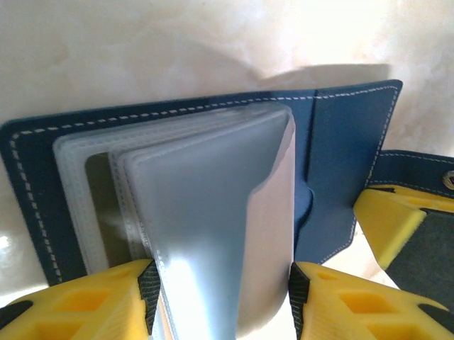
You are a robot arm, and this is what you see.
Input: From which side should air be blown at the dark card at pixel x=99, y=205 to move it away from the photo's middle, right or left?
Output: right
Input: Drag the blue cover at pixel x=340, y=163 horizontally toward the nearest side edge of the frame. Which of its sides is at the back, left or right?
Output: left
Input: Of the two upright gridlines in a rule-of-thirds overlay, which one, left or right, is more distant from the dark card at pixel x=99, y=205?
Output: right
